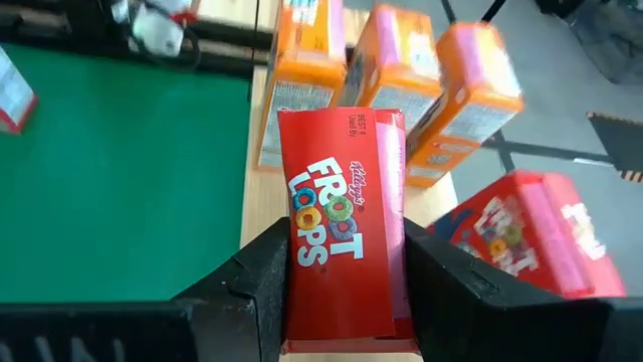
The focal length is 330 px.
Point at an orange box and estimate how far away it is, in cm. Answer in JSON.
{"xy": [478, 104], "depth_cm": 20.8}
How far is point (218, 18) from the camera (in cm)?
39.5
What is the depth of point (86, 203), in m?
0.269
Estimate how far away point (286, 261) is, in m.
0.085
